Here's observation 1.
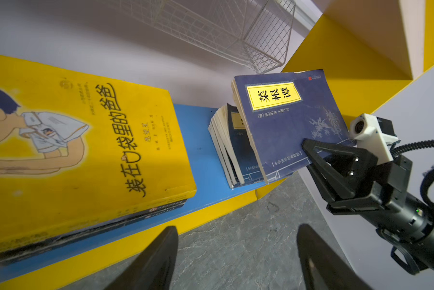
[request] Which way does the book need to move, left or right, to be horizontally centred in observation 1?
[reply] right
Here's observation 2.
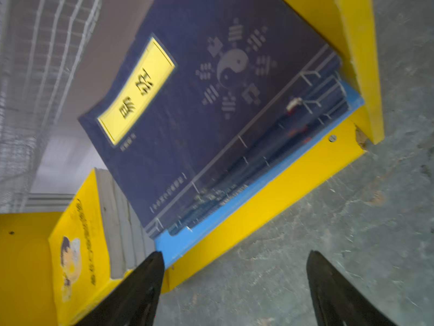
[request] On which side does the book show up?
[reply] left
